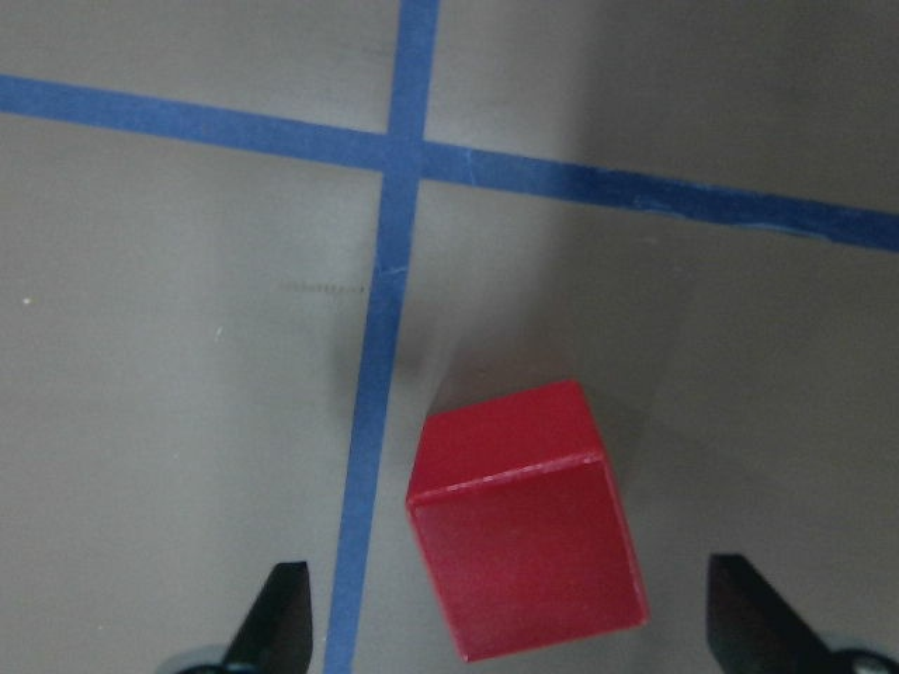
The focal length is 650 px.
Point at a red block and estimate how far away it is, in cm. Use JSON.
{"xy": [516, 516], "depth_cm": 14.6}
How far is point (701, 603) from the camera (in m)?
0.205
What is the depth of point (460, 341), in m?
0.184
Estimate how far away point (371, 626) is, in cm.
21.3
